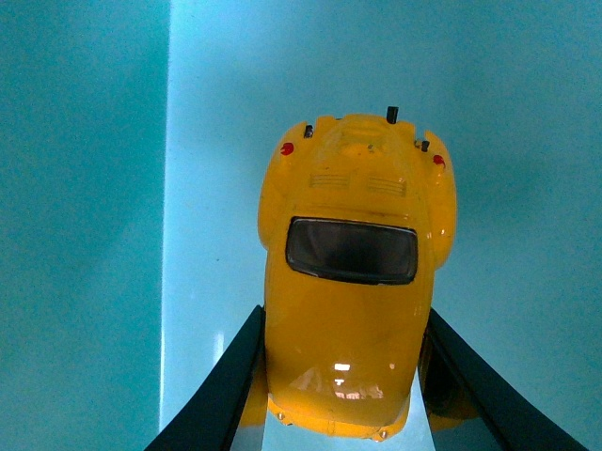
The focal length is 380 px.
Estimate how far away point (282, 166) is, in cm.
8.6
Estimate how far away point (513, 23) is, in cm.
15.0
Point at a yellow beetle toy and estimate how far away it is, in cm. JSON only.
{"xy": [353, 272], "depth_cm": 7.4}
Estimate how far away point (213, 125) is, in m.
0.17
